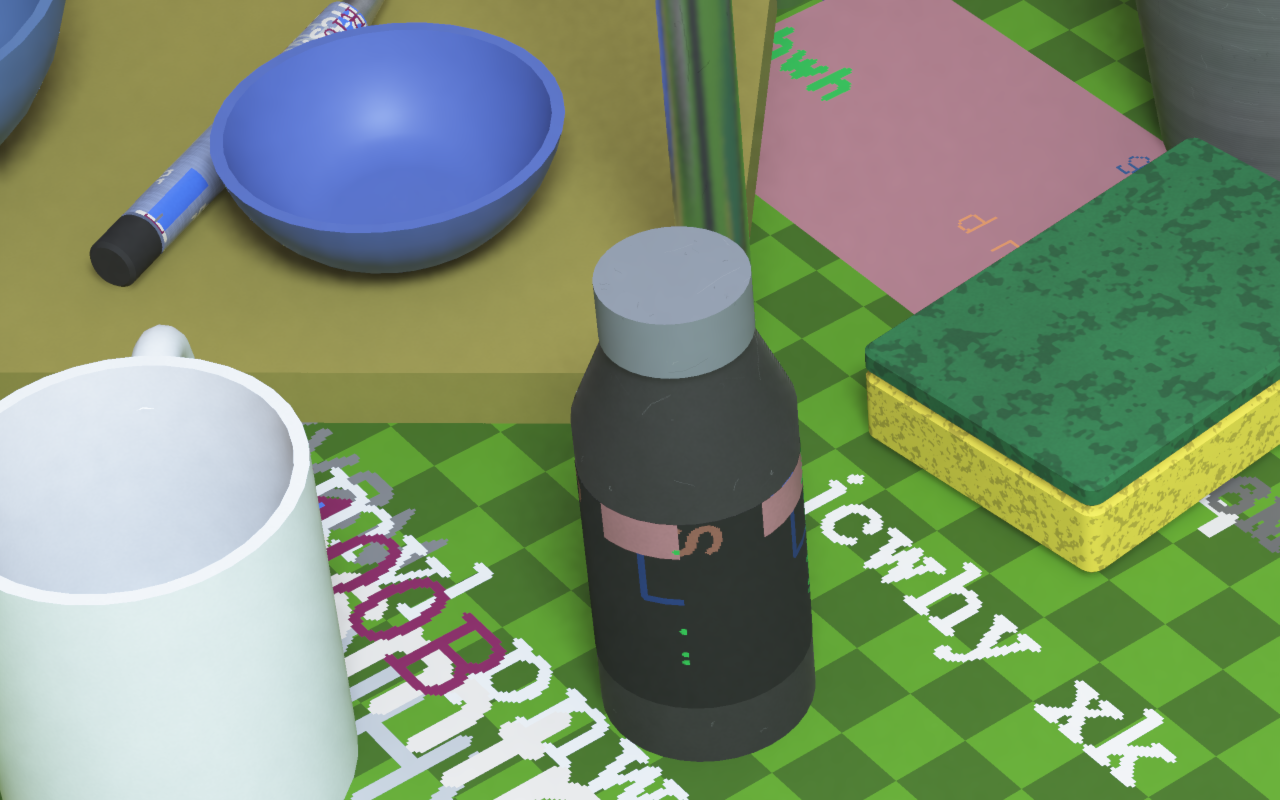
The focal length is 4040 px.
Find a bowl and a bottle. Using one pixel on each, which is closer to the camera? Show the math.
Bowl: pixel (389, 143), depth ≈ 95.0 cm
Bottle: pixel (692, 504), depth ≈ 76.9 cm
Comparison: 76.9 < 95.0
Closer: bottle
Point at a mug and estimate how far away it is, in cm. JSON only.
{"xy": [185, 649], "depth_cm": 75.7}
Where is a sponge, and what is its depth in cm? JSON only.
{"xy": [1101, 360], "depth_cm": 86.0}
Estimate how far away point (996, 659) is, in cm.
82.9
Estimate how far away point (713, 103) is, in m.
0.829
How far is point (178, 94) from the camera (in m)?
0.982
